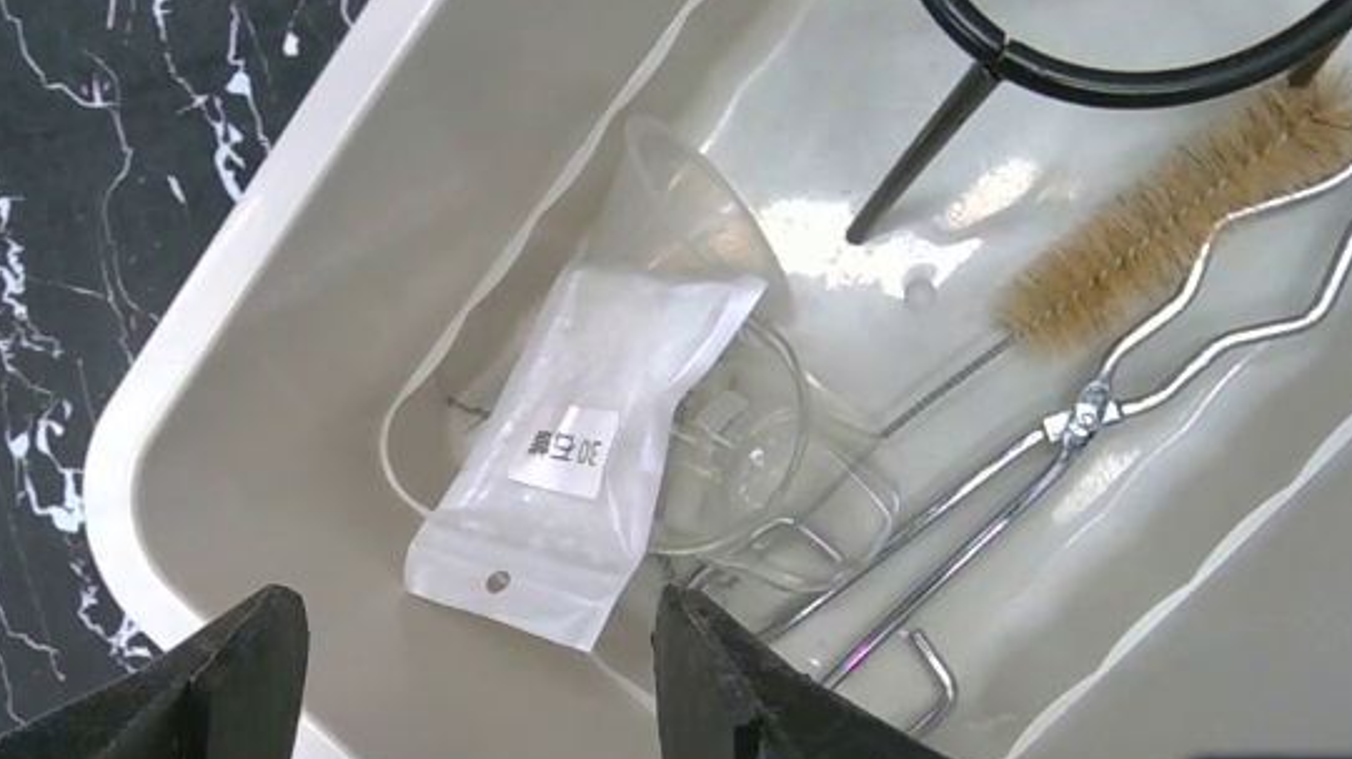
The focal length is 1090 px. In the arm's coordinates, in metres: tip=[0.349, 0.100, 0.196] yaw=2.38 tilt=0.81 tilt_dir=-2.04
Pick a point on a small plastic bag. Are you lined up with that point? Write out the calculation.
Small plastic bag: at (572, 447)
Where the gripper would land, going straight down: (606, 520)
Gap right in the image ≈ -0.010 m
Gap up in the image ≈ 0.015 m
Image right, in the arm's axes = (cos(yaw), sin(yaw)) = (cos(2.38), sin(2.38)) = (-0.724, 0.690)
Image up, in the arm's axes = (-sin(yaw), cos(yaw)) = (-0.690, -0.724)
Move = gap right × image right + gap up × image up = -0.010 × (-0.724, 0.690) + 0.015 × (-0.690, -0.724) = (-0.003, -0.018) m
Target = tip + move = (0.349, 0.100) + (-0.003, -0.018) = (0.346, 0.082) m
Distance to move = √((-0.003)² + (-0.018)²) = 0.018 m
Lined up (within 0.02 m)? 0.018 < 0.02, so yes
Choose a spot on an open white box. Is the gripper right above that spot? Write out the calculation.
Open white box: at (296, 296)
Where the gripper would land, going straight down: (606, 520)
Gap right in the image ≈ -0.054 m
Gap up in the image ≈ 0.047 m
Image right, in the arm's axes = (cos(yaw), sin(yaw)) = (cos(2.38), sin(2.38)) = (-0.724, 0.690)
Image up, in the arm's axes = (-sin(yaw), cos(yaw)) = (-0.690, -0.724)
Move = gap right × image right + gap up × image up = -0.054 × (-0.724, 0.690) + 0.047 × (-0.690, -0.724) = (0.007, -0.071) m
Target = tip + move = (0.349, 0.100) + (0.007, -0.071) = (0.356, 0.029) m
Distance to move = √(0.007² + (-0.071)²) = 0.071 m
Lined up (within 0.02 m)? 0.071 ≥ 0.02, so no
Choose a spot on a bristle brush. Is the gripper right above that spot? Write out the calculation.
Bristle brush: at (1198, 209)
Where the gripper would land, going straight down: (606, 520)
Gap right in the image ≈ 0.133 m
Gap up in the image ≈ 0.071 m
Image right, in the arm's axes = (cos(yaw), sin(yaw)) = (cos(2.38), sin(2.38)) = (-0.724, 0.690)
Image up, in the arm's axes = (-sin(yaw), cos(yaw)) = (-0.690, -0.724)
Move = gap right × image right + gap up × image up = 0.133 × (-0.724, 0.690) + 0.071 × (-0.690, -0.724) = (-0.145, 0.040) m
Target = tip + move = (0.349, 0.100) + (-0.145, 0.040) = (0.204, 0.140) m
Distance to move = √((-0.145)² + 0.040²) = 0.150 m
Lined up (within 0.02 m)? 0.150 ≥ 0.02, so no
